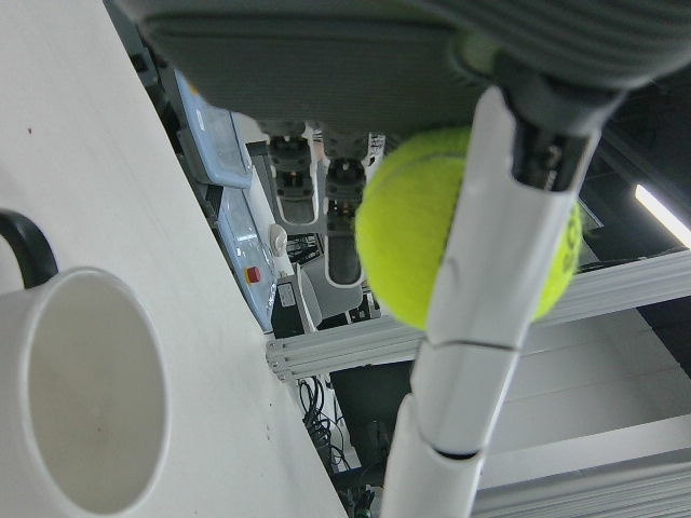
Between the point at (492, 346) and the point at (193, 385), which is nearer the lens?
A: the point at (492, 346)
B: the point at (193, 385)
A: the point at (492, 346)
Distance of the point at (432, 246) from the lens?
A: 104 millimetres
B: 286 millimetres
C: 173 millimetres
A: 104 millimetres
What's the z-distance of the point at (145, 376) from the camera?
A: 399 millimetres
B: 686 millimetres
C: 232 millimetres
C: 232 millimetres
